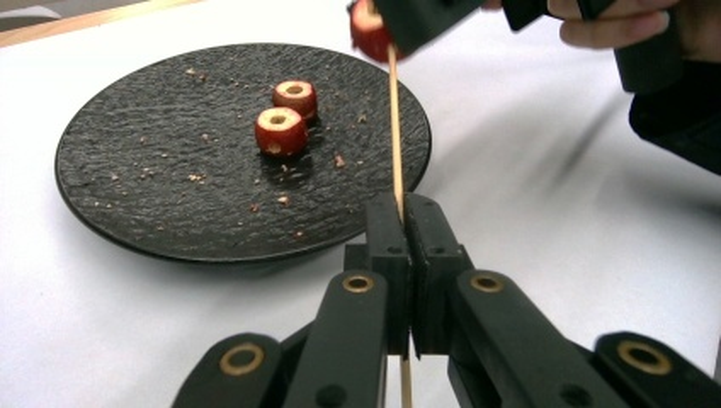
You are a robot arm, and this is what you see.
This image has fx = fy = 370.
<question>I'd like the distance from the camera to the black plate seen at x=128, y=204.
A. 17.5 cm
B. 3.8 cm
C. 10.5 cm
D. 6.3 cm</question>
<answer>A</answer>
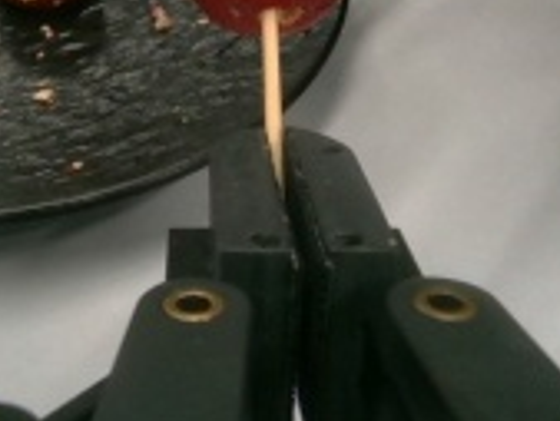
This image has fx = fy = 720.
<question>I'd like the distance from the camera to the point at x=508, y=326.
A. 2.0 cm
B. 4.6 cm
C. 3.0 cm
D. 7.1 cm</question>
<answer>D</answer>
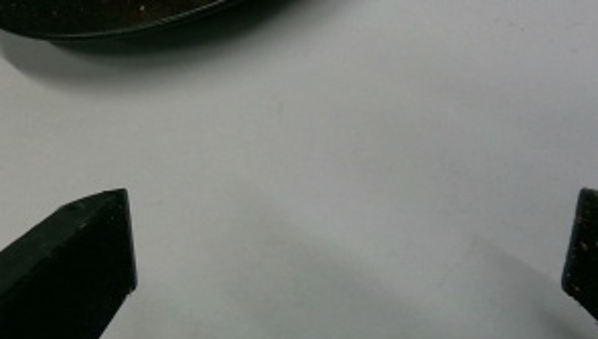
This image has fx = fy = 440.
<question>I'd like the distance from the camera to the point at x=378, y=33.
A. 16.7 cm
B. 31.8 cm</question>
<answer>A</answer>
